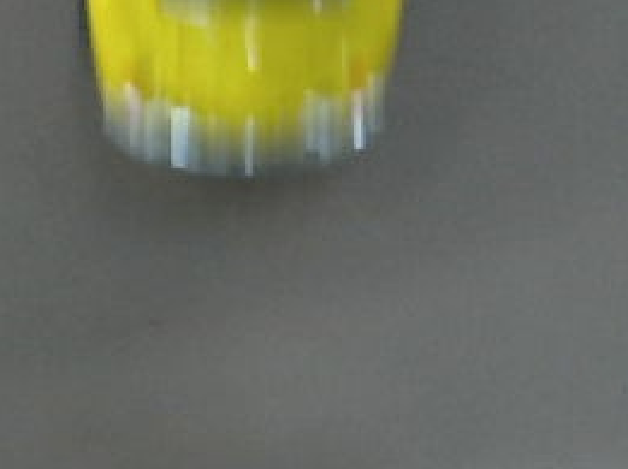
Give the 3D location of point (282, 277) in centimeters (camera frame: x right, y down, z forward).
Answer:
(-0.5, 0.7, 18.0)

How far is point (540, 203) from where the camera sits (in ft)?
0.628

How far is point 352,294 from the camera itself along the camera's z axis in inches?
7.17

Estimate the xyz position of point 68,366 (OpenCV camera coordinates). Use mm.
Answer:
(-38, 21, 171)

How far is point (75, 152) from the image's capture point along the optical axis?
178mm

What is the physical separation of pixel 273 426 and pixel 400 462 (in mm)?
21

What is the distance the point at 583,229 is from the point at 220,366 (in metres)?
0.064

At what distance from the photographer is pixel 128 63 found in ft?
0.558

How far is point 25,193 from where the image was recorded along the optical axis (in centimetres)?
17.5

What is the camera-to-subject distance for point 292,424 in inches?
6.92

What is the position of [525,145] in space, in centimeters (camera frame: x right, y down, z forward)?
(3.4, -1.4, 19.3)

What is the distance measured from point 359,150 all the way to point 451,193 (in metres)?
0.017

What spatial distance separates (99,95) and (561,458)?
0.094 m

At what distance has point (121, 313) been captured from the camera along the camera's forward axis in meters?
0.174

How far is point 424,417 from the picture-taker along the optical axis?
18.0 centimetres

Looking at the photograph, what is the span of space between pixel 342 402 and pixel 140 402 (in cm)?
3.2

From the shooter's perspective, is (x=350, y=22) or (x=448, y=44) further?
(x=448, y=44)

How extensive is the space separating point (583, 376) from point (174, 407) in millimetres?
66

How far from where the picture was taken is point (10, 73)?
0.179m
